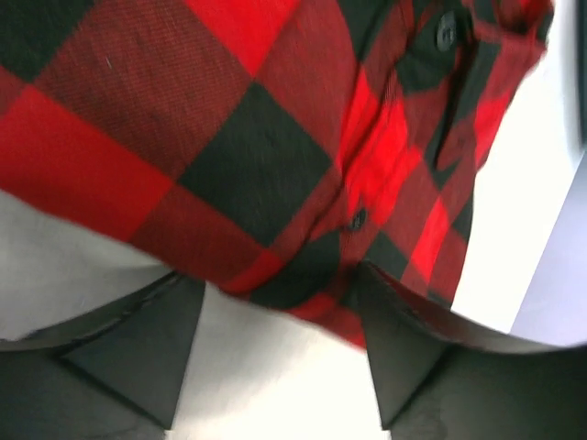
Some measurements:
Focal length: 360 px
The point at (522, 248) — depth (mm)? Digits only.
434
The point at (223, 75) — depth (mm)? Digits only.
98
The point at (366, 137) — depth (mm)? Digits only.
136
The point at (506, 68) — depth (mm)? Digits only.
166
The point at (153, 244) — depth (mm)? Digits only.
107
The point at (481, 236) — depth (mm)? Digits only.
340
